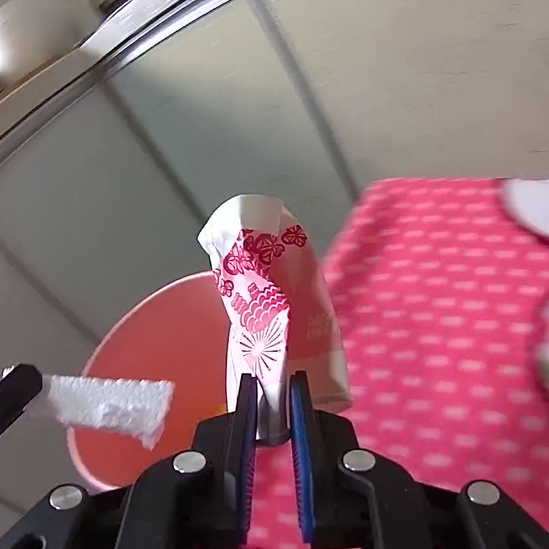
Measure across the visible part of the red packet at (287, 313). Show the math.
Real span ~ 3.4 cm
Edge pixels: (231, 324), (331, 306)
Apparent span = sqrt((331 - 231)**2 + (324 - 306)**2) = 102 px
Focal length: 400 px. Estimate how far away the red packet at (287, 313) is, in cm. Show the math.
Depth = focal length * real span / apparent span = 400 * 3.4 / 102 = 13.3 cm
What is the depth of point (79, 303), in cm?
64.9
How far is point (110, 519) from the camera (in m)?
0.07
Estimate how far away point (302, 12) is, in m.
0.44
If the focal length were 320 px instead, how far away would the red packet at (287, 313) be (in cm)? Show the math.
Depth = focal length * real span / apparent span = 320 * 3.4 / 102 = 10.7 cm
